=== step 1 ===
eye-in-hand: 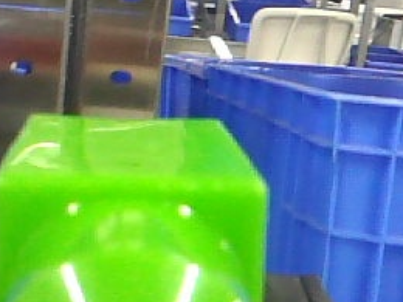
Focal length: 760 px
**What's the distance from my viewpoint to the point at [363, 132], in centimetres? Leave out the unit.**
41.9

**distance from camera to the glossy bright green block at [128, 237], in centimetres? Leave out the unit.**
8.3

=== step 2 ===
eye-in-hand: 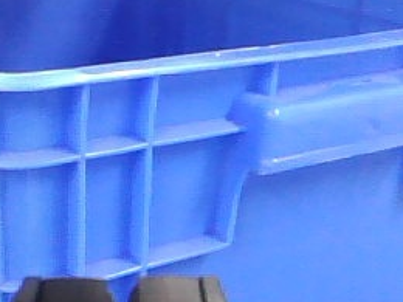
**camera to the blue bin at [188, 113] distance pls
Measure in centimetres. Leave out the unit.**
28.2

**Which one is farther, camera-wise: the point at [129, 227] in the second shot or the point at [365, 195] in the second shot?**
point at [365, 195] in the second shot

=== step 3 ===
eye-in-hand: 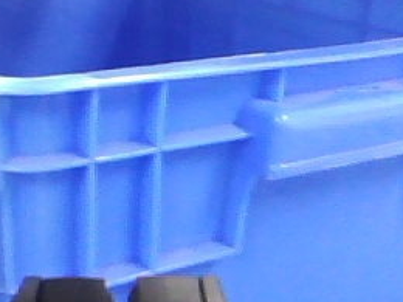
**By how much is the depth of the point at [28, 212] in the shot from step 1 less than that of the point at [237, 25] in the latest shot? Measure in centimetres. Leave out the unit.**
54.0

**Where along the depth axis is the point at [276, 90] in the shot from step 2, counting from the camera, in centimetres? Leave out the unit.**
29.8

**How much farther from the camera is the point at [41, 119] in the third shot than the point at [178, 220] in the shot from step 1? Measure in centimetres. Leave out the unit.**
16.4

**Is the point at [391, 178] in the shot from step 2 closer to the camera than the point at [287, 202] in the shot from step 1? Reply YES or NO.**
YES.

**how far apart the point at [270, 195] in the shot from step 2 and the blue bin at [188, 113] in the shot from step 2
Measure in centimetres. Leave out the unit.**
6.3

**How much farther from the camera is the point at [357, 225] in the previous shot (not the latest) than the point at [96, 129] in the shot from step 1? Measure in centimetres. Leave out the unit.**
25.6

